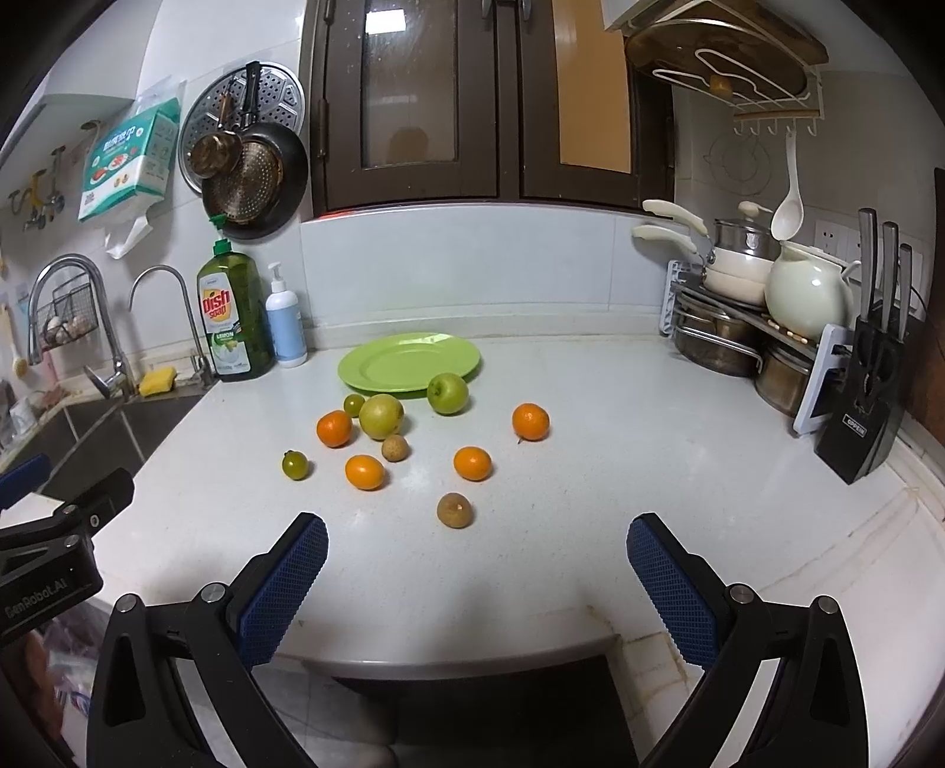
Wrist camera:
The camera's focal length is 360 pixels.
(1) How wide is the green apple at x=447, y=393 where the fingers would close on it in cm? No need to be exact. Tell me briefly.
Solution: Approximately 5 cm.
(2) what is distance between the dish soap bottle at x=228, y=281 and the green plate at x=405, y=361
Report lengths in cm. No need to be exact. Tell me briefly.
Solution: Approximately 33 cm.
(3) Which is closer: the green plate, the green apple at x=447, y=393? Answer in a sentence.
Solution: I'd say the green apple.
